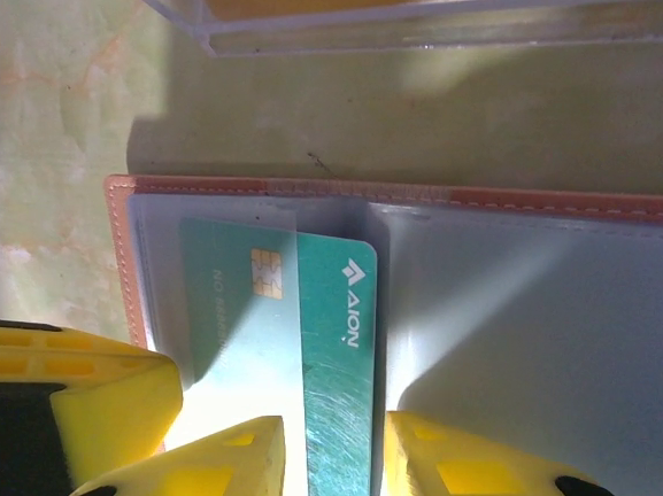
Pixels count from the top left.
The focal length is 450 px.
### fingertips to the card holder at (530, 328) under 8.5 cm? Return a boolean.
True

